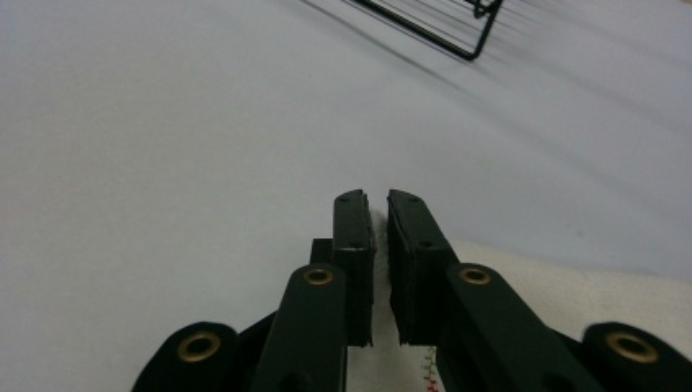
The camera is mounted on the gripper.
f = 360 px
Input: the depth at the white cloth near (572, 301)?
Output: 11.2 cm
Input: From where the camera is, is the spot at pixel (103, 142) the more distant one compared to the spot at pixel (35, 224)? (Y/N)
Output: Y
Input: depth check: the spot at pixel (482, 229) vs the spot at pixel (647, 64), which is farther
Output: the spot at pixel (647, 64)
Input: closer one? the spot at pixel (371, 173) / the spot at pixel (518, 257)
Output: the spot at pixel (518, 257)
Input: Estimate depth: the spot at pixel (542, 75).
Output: 20.7 cm
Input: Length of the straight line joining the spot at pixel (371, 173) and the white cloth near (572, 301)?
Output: 9.0 cm
